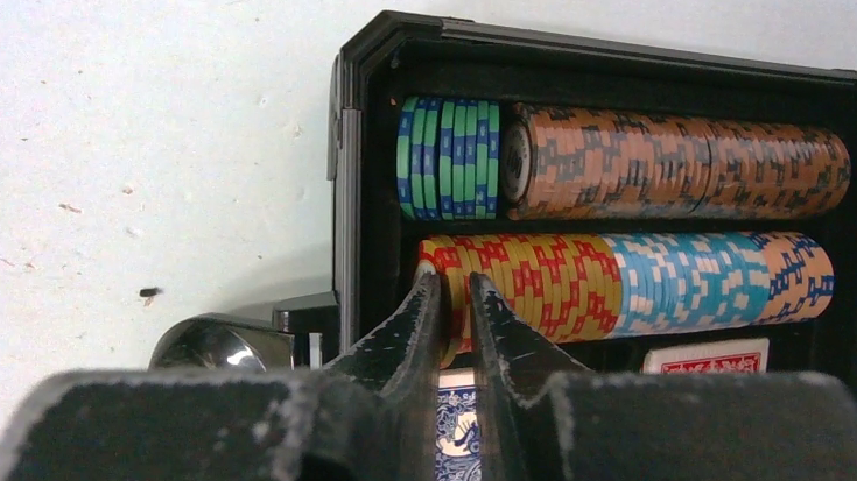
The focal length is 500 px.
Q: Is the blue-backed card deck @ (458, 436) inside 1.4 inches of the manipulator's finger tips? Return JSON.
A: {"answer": false}
